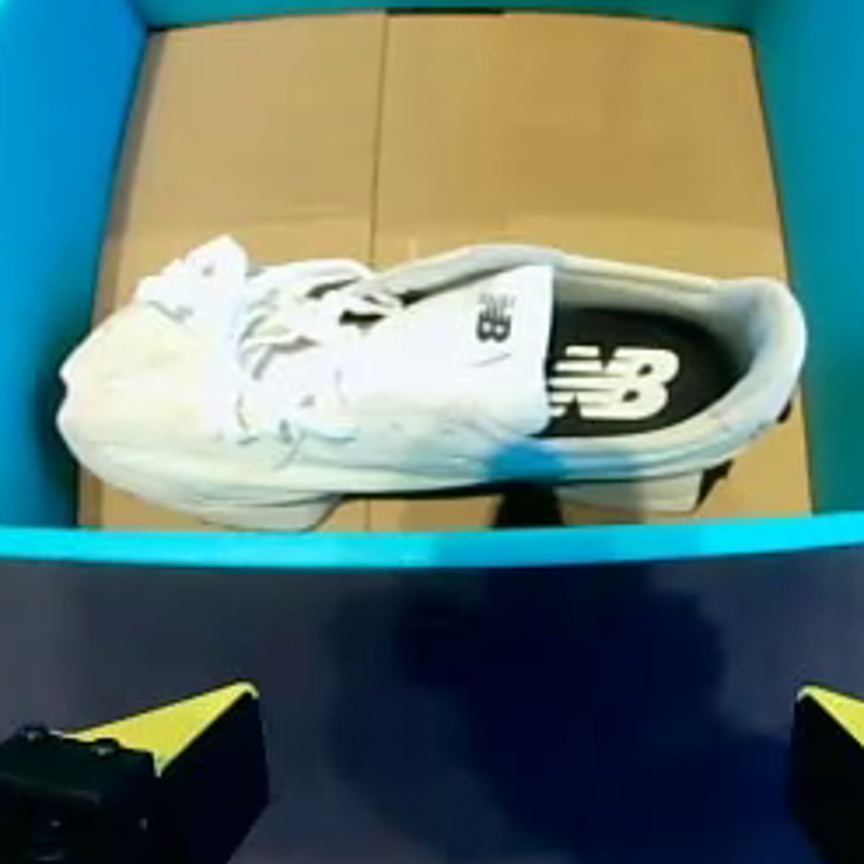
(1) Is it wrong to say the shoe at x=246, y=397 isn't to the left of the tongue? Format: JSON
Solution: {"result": "yes"}
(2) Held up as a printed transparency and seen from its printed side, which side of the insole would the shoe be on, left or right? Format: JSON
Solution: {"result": "left"}
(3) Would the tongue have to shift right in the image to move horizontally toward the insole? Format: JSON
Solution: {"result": "yes"}
